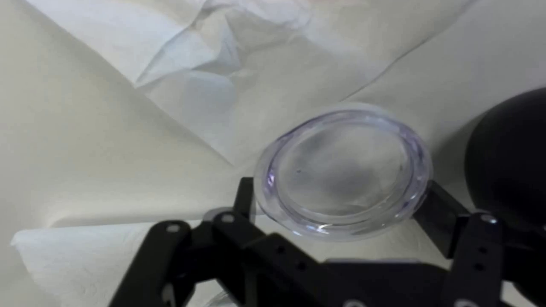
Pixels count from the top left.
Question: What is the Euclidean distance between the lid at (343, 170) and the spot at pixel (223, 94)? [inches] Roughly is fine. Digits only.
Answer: 3

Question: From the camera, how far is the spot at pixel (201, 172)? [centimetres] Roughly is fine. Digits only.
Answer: 18

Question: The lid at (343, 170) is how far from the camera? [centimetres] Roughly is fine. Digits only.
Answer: 19

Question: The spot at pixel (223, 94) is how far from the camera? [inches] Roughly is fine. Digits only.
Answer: 6

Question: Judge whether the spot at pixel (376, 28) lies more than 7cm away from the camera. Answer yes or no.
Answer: yes

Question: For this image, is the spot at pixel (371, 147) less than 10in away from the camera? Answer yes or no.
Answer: yes

